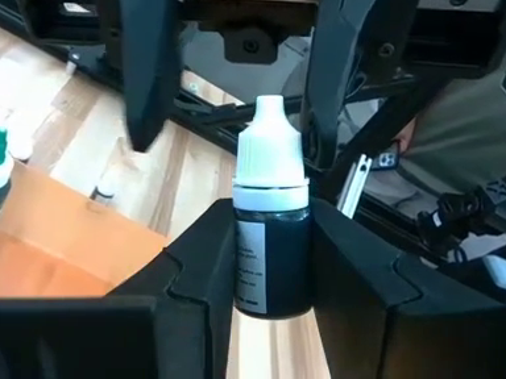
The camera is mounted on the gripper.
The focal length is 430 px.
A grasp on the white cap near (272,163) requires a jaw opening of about 14 millimetres.
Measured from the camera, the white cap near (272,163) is 94 millimetres away.
